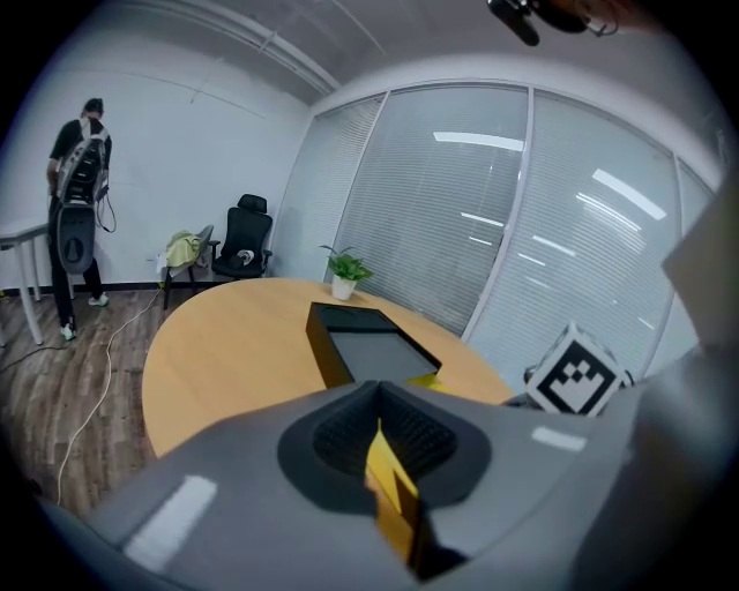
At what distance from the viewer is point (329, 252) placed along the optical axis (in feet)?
4.389

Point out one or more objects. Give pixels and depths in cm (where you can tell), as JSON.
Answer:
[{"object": "box", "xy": [364, 346], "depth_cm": 32.8}, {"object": "person", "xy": [75, 173]}]

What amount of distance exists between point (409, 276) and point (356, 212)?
0.618 metres

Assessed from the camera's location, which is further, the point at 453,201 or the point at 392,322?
the point at 453,201

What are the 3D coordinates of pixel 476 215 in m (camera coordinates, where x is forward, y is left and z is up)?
(0.771, -0.529, 0.405)

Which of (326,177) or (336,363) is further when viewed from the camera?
(326,177)

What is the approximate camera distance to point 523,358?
0.670 metres

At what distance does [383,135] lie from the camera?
1.032 metres

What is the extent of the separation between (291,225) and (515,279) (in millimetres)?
1923

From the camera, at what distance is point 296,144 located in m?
1.679

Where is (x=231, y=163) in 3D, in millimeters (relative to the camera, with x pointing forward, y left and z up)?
(1315, 1543, 1434)

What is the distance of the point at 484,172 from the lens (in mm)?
720

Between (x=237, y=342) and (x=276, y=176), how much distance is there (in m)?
2.297

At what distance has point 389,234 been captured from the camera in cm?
105.0

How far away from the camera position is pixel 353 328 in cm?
36.6

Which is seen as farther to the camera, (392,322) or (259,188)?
(259,188)

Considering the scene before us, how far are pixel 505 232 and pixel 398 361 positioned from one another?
81.1 centimetres

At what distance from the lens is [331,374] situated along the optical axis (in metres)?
0.257
